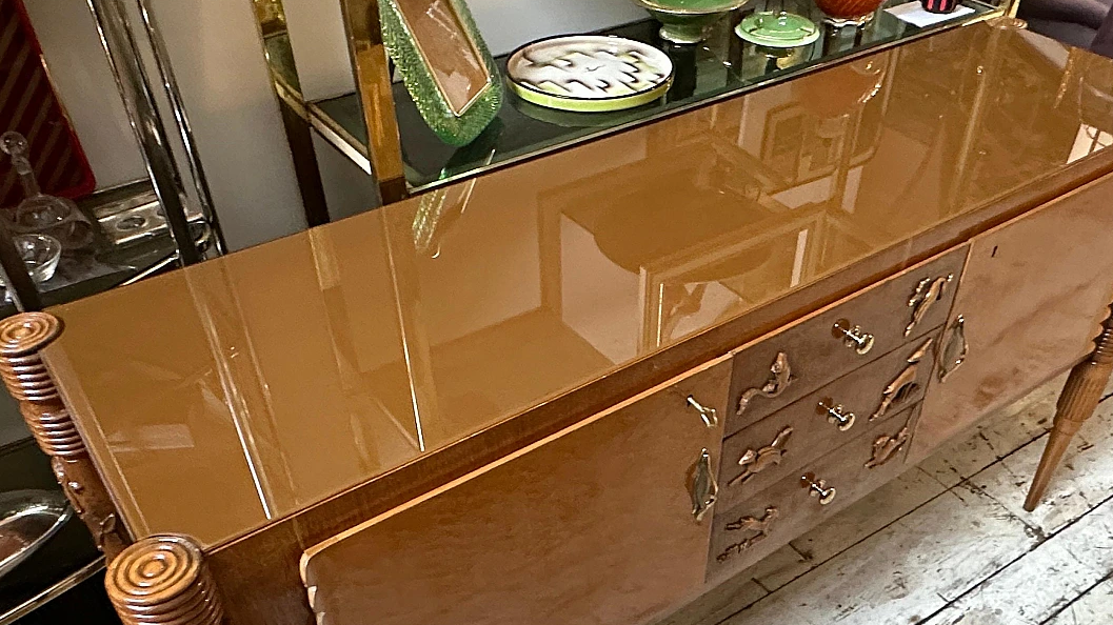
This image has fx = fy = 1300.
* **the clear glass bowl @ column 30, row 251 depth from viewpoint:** 2.0 m.
